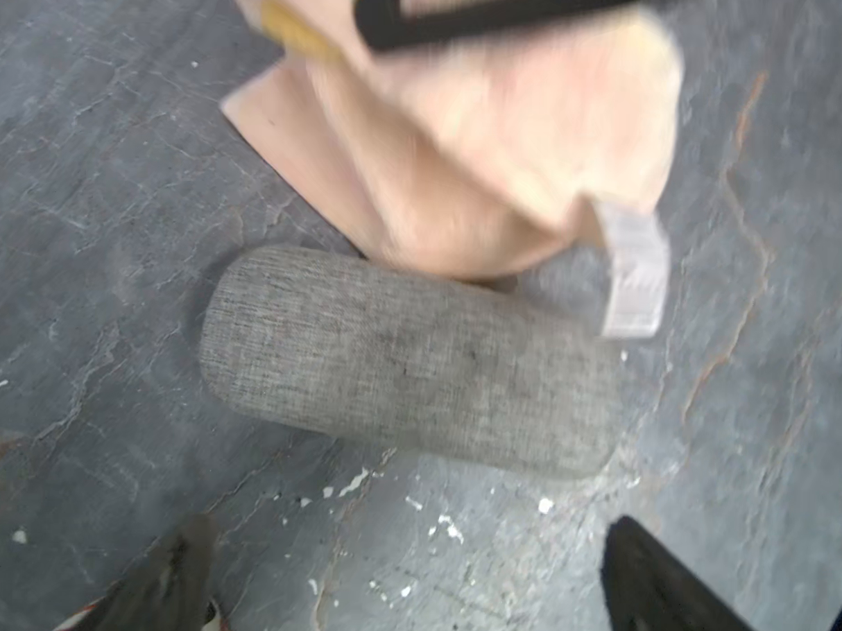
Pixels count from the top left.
- L/R of the peach cloth at (471, 136) w.r.t. gripper: right
- forward fingertip travel left to the grey eyeglass case at (406, 358) (inches): 2.9
- TCP lateral offset to the grey eyeglass case at (406, 358) (inches; use signs: + is right): -0.1
- Image-frame vertical shift to point the jaws at the peach cloth at (471, 136): up
